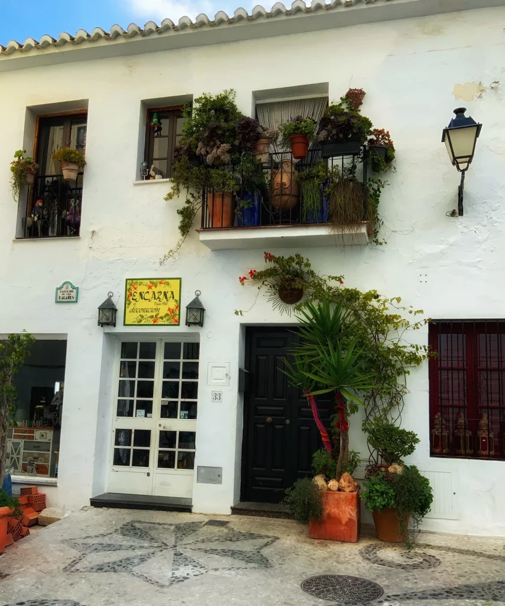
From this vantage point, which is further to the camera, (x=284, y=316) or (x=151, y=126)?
(x=151, y=126)

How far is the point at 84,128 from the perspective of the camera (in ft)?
29.5

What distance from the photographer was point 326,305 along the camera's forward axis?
662cm

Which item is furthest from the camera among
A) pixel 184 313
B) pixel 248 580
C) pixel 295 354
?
pixel 184 313

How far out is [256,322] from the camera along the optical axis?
7.43 m

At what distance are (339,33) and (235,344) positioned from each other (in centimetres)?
446

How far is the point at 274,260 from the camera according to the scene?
735 centimetres

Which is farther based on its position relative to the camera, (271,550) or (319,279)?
(319,279)

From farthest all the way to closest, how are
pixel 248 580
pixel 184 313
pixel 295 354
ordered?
pixel 184 313 → pixel 295 354 → pixel 248 580

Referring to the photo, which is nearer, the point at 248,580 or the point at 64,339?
the point at 248,580

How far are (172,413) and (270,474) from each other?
1622 mm

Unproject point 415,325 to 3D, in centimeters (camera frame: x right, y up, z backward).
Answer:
(199, -28, -686)

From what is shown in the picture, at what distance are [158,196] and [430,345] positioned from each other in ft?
14.0

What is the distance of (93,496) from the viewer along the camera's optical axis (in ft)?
25.1

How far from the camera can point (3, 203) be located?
874 centimetres

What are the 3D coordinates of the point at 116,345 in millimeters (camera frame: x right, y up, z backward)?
(-1982, -617, -8195)

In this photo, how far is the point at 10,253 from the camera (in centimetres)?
855

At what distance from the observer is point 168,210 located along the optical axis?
26.2ft

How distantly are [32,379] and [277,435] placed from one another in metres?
4.03

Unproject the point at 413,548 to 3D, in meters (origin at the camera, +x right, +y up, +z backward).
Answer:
(1.69, -2.58, -5.92)

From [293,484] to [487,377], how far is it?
2674mm

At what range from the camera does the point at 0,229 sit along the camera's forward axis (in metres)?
8.66

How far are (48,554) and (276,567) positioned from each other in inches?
92.5
